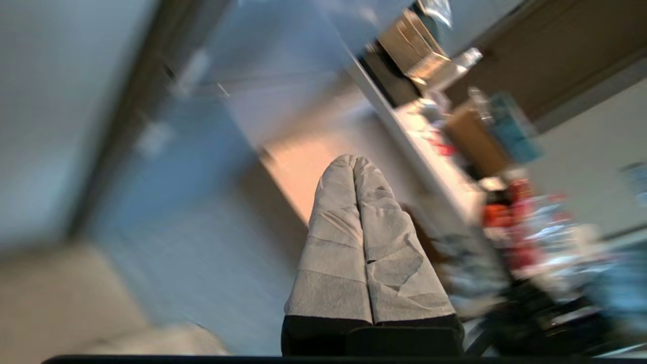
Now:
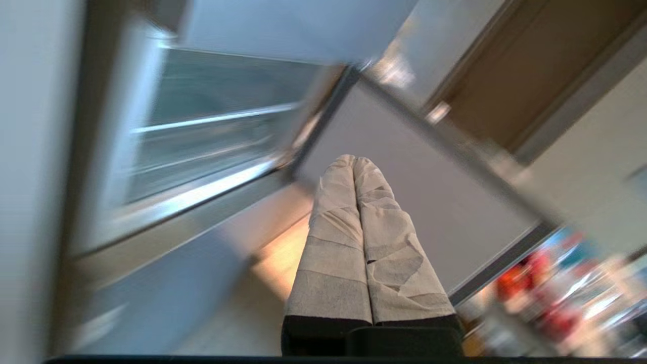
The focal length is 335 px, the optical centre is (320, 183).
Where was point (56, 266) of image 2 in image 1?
[130, 54]
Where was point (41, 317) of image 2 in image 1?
[101, 99]
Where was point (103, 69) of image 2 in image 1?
out of view
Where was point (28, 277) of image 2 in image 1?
[110, 51]
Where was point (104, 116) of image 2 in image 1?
out of view
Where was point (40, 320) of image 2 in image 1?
[99, 102]
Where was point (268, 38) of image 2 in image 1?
out of view
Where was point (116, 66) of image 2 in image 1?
out of view
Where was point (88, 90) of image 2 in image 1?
out of view
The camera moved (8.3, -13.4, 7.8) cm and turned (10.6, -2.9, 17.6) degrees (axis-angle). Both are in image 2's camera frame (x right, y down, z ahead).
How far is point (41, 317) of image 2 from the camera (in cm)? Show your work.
In image 1: (101, 99)
Lens distortion: small
Without the rotation = (101, 99) rotated by (-10.6, 2.9, -17.6) degrees = (121, 227)
Shift in y = 227 - 317 = -90 px
Pixels from centre = 227 - 183 = 44 px
Depth = (focal length * move down - pixels from centre * move ahead) / shift = (335 * (-13.4) - 44 * 7.8) / (-90) = (-4489 - 343.2) / (-90) = -4832.2 / (-90) = 53.7 cm
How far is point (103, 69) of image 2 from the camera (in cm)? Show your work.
In image 1: out of view, so can't triangulate
Estimated depth ~ 34.4 cm
